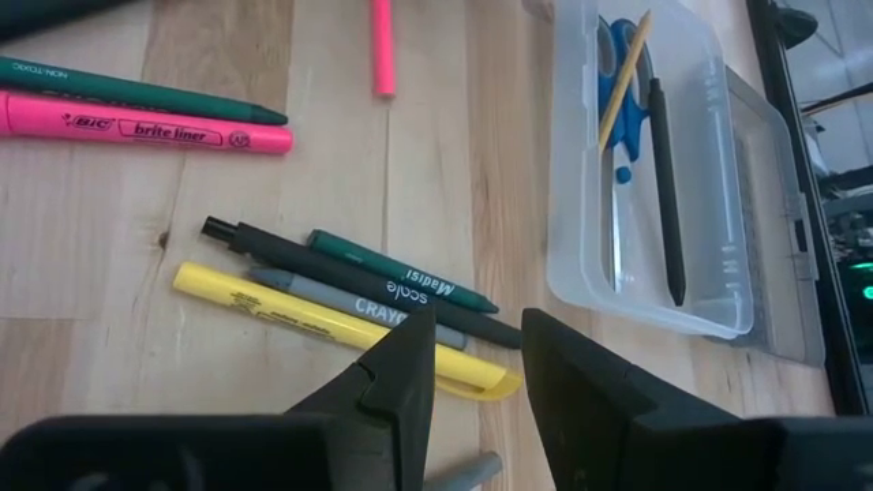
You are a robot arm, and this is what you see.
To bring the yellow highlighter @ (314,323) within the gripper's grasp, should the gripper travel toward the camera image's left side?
yes
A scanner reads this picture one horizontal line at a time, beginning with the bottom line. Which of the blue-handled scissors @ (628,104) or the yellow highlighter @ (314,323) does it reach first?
the yellow highlighter
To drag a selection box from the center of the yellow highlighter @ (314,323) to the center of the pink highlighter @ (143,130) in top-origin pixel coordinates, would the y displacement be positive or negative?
negative
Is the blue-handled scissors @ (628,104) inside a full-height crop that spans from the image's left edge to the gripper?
no
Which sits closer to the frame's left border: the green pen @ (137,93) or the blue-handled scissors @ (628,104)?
the green pen
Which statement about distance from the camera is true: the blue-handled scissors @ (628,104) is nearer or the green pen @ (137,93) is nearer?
the green pen is nearer
